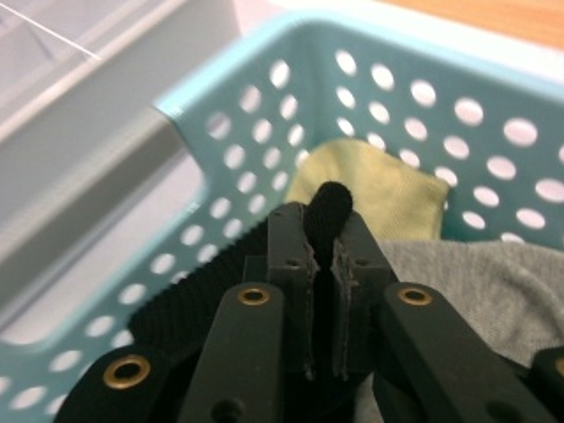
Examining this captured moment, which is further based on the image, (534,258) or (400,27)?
(400,27)

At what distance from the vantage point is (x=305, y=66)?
141 millimetres

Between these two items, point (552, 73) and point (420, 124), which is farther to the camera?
point (552, 73)

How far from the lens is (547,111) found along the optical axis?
9.8 centimetres

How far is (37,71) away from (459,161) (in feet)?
0.829

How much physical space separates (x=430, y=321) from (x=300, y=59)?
10.7 centimetres

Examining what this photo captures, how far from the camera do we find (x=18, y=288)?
10.5 centimetres

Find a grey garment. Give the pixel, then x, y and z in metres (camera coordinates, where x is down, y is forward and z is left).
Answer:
(515, 282), at (0.017, 0.094, -0.057)

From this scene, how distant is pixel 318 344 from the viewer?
0.281 feet

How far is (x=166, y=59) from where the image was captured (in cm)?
16.9

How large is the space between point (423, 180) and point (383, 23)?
0.517ft

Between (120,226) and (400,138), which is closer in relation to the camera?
(400,138)

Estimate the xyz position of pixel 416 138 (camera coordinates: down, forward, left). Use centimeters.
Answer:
(-2.6, 13.6, -4.8)

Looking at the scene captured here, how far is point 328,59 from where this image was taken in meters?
0.138

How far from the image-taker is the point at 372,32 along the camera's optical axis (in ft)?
0.393

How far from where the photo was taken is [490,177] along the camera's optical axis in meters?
0.124

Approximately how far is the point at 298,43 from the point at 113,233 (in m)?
0.134

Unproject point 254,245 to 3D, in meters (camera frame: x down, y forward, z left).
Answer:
(0.010, 0.109, 0.008)

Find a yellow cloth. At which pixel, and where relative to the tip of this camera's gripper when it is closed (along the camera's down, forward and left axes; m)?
(386, 189), offset (-0.015, 0.033, -0.032)

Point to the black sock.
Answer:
[333,205]
